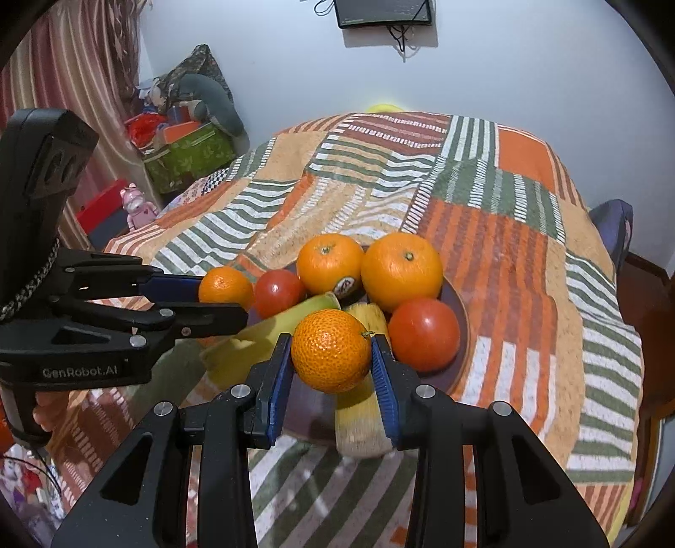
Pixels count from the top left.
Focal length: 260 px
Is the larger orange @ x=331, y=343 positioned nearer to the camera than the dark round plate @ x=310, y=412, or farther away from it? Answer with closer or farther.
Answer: Closer.
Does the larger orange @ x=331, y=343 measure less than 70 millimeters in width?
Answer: Yes.
